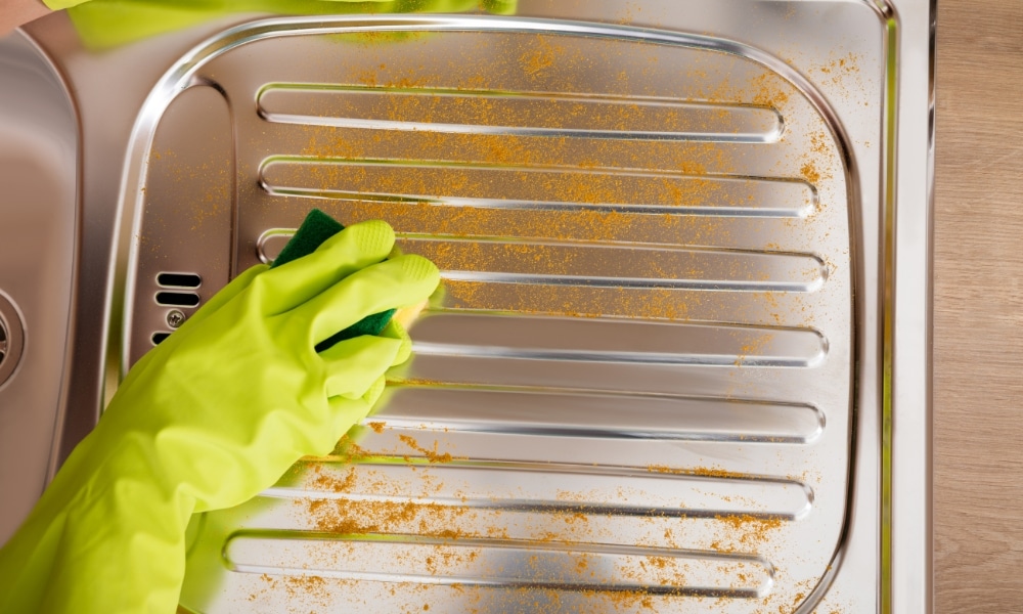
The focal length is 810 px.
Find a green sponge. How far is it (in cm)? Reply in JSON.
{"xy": [308, 246], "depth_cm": 47.5}
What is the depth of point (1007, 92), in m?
0.509
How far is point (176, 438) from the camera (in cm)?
42.6
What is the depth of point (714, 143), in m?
0.512
